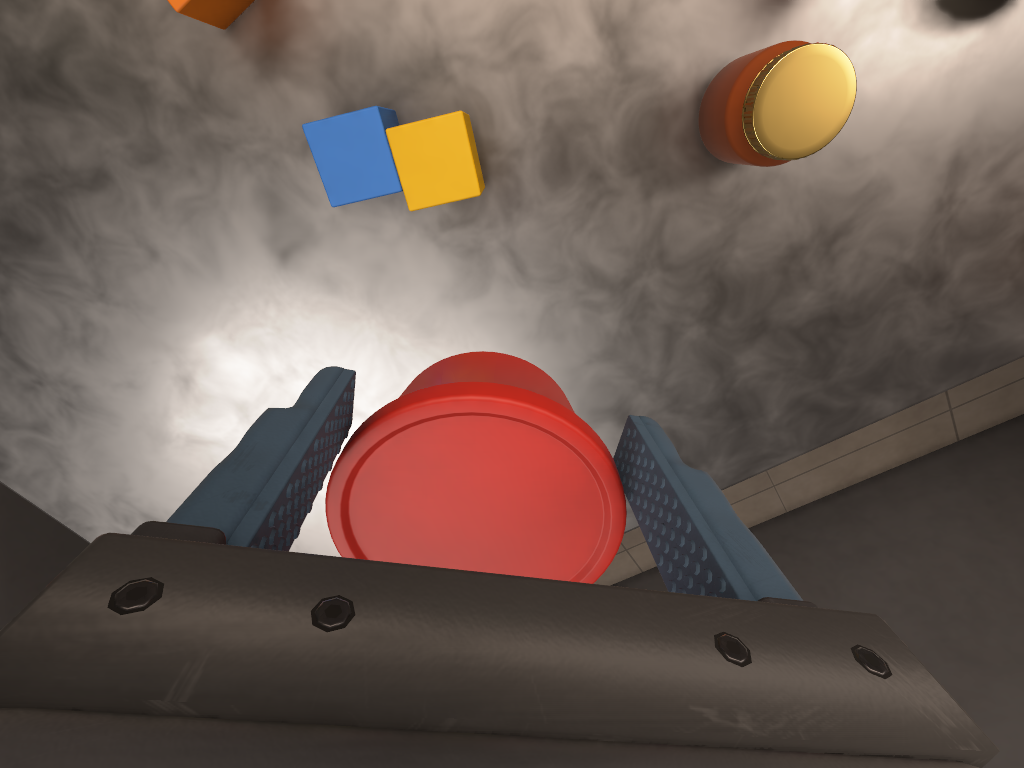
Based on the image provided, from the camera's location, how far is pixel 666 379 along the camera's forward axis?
55.5cm

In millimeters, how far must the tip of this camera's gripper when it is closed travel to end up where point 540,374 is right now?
30

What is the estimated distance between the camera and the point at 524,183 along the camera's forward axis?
1.495 feet

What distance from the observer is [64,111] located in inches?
16.87

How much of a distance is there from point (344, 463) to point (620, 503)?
83 mm

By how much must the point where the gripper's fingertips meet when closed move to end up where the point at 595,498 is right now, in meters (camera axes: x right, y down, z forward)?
(0.032, 0.024, -0.008)

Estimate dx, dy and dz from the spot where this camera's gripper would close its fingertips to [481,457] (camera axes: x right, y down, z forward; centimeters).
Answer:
(-0.2, 1.0, -1.6)

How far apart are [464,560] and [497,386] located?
0.211 feet

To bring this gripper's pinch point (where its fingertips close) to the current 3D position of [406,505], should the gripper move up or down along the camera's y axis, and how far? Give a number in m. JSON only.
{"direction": "down", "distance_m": 0.026}

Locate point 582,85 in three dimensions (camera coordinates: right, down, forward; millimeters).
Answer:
(63, -267, 418)

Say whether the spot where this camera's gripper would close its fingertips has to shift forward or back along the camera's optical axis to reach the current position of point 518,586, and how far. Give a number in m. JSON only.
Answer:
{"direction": "back", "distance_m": 0.089}

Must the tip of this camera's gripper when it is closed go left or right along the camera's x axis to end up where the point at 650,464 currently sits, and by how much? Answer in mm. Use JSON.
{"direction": "right", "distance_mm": 45}

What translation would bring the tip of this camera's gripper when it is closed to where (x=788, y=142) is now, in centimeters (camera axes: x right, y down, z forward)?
(21.3, -19.2, 19.8)

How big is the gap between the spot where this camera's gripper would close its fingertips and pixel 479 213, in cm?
36.6

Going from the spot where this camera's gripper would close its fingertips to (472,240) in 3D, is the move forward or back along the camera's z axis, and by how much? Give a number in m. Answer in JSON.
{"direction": "forward", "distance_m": 0.329}

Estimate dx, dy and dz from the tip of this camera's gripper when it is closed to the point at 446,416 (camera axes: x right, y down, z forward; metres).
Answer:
(-0.012, -0.003, -0.023)

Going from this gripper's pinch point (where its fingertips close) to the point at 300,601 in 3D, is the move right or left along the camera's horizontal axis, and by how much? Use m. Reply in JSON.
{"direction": "left", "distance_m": 0.018}

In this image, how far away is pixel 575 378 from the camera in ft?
1.820

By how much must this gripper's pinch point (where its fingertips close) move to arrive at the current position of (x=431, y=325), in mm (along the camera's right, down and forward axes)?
(-84, -77, 372)

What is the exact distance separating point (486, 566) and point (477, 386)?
0.066 meters
